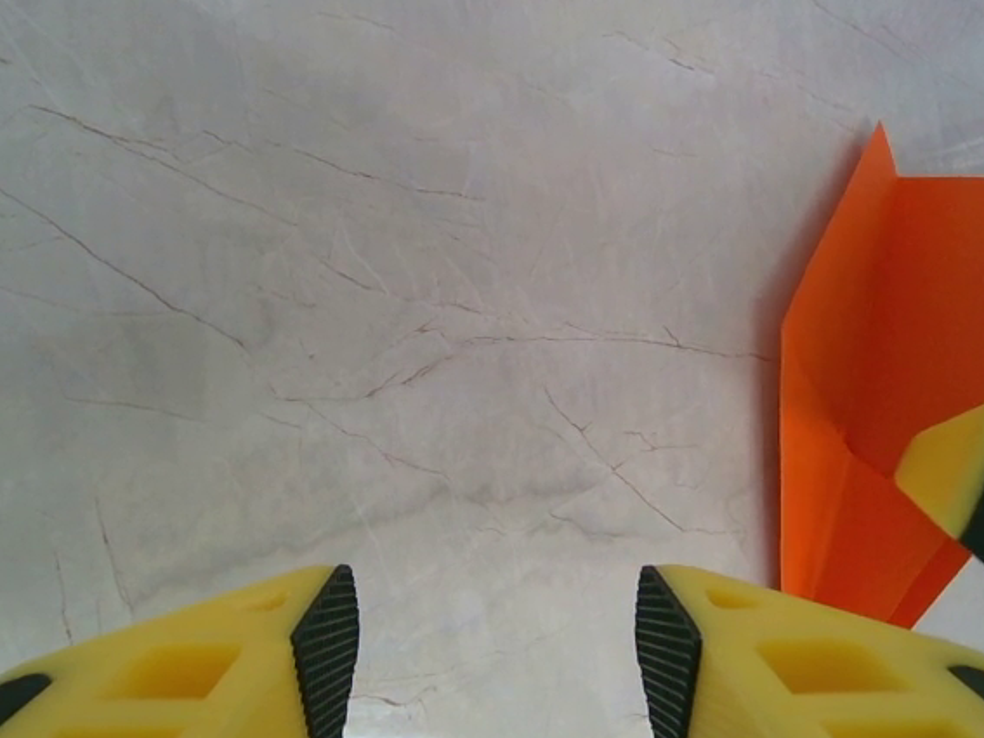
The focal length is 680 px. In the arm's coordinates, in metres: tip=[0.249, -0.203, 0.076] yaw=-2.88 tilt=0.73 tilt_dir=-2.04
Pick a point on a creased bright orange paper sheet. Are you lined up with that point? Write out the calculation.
Creased bright orange paper sheet: at (918, 315)
Spot straight below the gripper: (350, 525)
Gap right in the image ≈ 0.175 m
Gap up in the image ≈ 0.049 m
Image right, in the arm's axes = (cos(yaw), sin(yaw)) = (cos(-2.88), sin(-2.88)) = (-0.966, -0.259)
Image up, in the arm's axes = (-sin(yaw), cos(yaw)) = (0.259, -0.966)
Move = gap right × image right + gap up × image up = 0.175 × (-0.966, -0.259) + 0.049 × (0.259, -0.966) = (-0.156, -0.093) m
Target = tip + move = (0.249, -0.203) + (-0.156, -0.093) = (0.093, -0.296) m
Distance to move = √((-0.156)² + (-0.093)²) = 0.182 m
Lined up (within 0.02 m)? 0.182 ≥ 0.02, so no
